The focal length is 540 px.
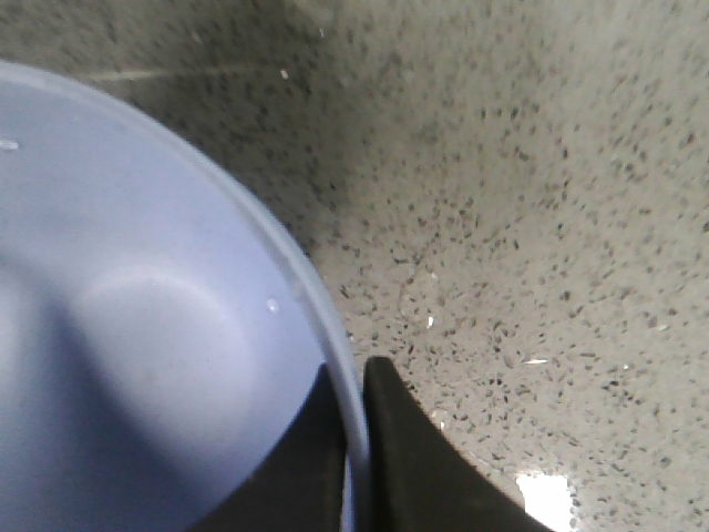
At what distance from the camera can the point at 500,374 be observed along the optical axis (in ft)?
0.582

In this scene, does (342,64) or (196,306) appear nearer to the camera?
(196,306)

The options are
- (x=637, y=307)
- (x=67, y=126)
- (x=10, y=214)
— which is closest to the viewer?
(x=67, y=126)

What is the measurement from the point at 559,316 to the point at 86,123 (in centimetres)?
14.4

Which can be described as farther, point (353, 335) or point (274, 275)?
point (353, 335)

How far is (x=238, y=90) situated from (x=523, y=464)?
15.4 cm

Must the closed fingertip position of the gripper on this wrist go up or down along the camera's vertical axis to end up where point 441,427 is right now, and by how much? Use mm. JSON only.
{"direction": "down", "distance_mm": 25}

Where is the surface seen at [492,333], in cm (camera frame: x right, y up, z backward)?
(4.4, -2.6, -17.7)

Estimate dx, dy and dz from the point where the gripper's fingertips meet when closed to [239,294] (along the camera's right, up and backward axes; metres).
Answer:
(-0.031, 0.022, -0.021)

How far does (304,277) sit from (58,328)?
0.076m

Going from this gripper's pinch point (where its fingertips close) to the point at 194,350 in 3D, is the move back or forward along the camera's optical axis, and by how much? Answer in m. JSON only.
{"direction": "forward", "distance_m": 0.028}

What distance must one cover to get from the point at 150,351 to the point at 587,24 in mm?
164

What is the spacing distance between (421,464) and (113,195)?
97 millimetres

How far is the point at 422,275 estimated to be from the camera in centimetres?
17.8

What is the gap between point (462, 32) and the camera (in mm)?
176

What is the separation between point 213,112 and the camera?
0.179 meters

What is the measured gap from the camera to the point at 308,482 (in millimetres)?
71

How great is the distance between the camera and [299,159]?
0.179 metres

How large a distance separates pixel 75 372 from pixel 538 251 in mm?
141

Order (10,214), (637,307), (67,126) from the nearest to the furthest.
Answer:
(67,126) < (10,214) < (637,307)

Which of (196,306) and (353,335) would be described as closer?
(196,306)

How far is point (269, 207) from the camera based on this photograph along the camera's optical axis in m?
0.179

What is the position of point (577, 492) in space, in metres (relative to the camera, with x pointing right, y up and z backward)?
(0.071, -0.077, -0.177)

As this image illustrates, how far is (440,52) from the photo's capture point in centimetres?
17.7

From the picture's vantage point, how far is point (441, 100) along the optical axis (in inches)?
6.97

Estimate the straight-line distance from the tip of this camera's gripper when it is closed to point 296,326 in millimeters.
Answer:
25

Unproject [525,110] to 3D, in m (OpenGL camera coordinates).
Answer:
(0.054, 0.046, -0.175)
